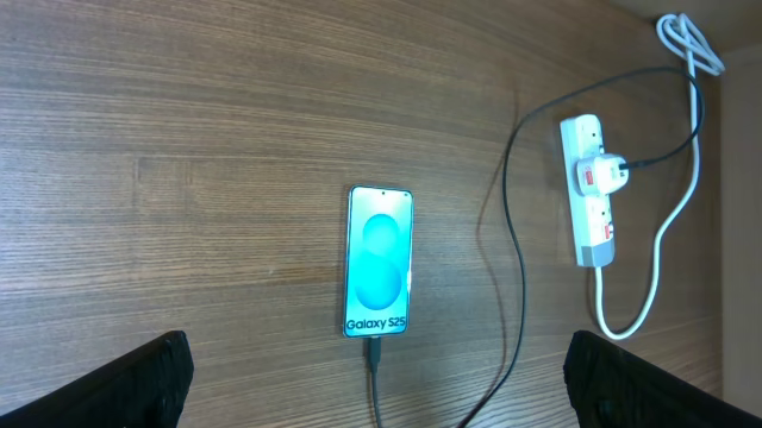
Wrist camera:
From the fingertips, the distance to the phone at (379, 219) comes to 0.289 m.
